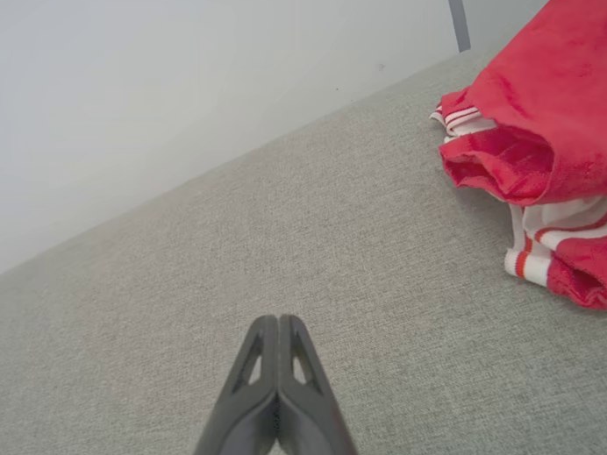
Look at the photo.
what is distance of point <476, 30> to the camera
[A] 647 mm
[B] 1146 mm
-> [A]
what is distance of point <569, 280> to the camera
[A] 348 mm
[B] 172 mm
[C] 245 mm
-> [B]
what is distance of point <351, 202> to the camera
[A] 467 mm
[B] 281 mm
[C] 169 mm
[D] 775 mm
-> [B]
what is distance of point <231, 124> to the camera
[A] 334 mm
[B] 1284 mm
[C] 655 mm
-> [C]
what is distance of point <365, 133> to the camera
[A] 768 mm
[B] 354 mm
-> [B]
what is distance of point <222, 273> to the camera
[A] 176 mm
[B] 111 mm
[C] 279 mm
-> [C]
